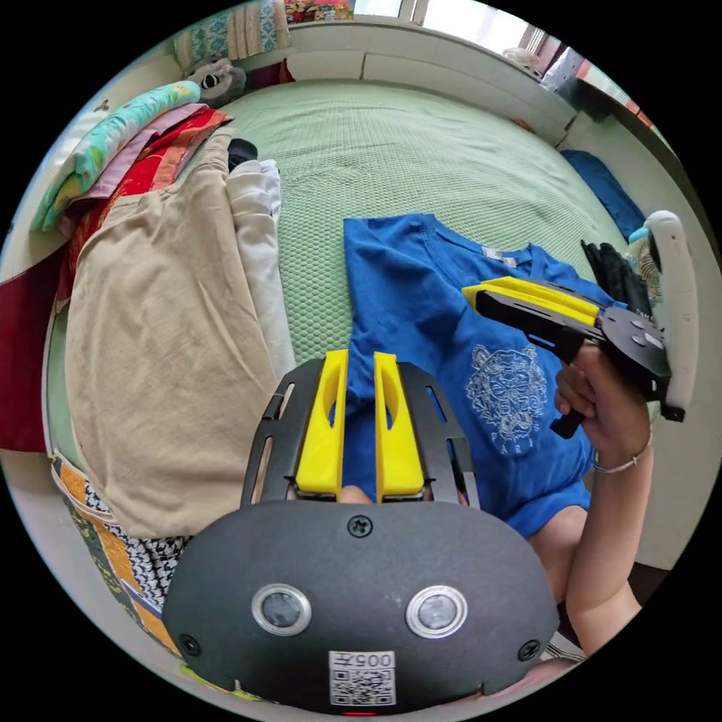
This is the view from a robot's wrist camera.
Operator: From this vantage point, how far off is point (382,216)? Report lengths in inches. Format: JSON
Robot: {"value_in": 9.5}
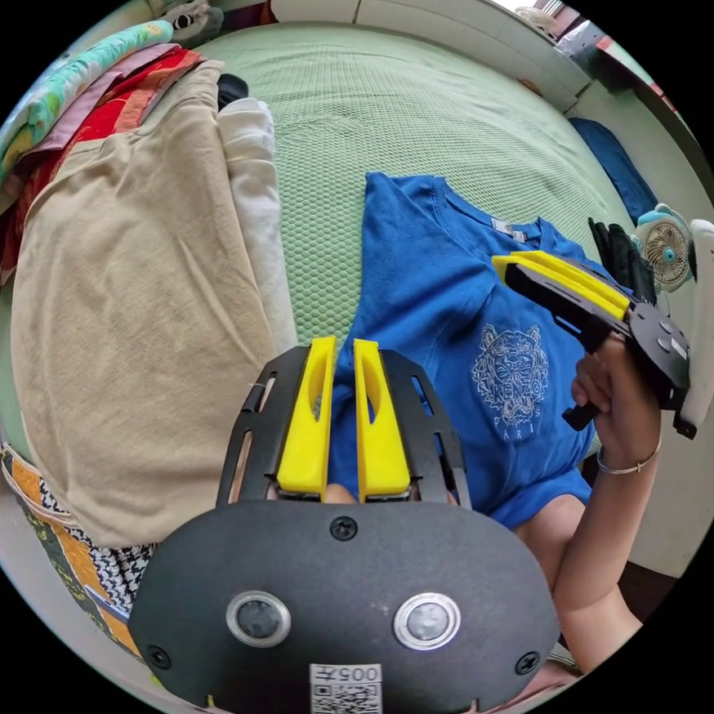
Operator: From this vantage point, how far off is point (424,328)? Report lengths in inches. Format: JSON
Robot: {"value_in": 8.5}
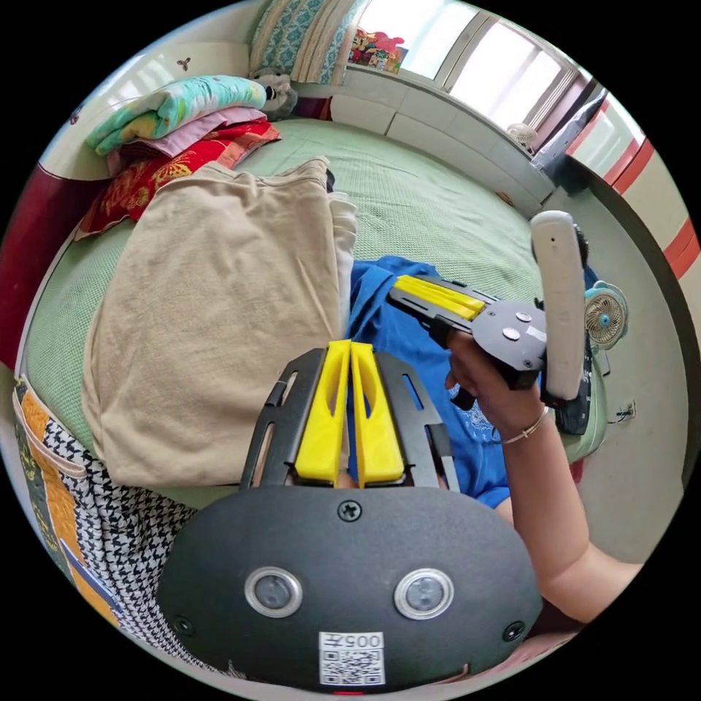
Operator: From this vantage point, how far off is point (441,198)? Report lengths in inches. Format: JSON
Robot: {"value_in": 22.5}
